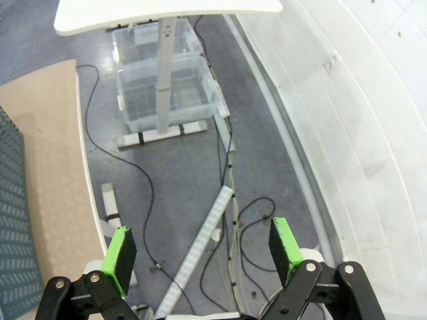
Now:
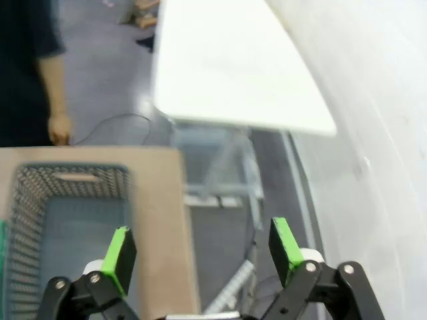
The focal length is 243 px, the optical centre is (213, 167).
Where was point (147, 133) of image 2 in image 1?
[94, 79]
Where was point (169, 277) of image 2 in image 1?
[68, 211]
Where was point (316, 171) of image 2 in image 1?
[283, 77]
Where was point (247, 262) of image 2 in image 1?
[225, 188]
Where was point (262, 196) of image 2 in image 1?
[228, 114]
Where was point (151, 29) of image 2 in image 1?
out of view
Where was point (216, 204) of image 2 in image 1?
[178, 133]
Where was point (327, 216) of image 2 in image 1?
[304, 123]
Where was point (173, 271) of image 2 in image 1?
[71, 203]
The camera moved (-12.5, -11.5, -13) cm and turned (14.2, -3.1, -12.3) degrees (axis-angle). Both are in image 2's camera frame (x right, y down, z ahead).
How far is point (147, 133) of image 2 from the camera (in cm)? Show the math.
In image 1: (94, 79)
Lens distortion: too large to triangulate
Depth by eye ≈ 162.1 cm
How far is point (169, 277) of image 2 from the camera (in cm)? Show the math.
In image 1: (68, 211)
Lens distortion: too large to triangulate
Depth by eye ≈ 42.4 cm
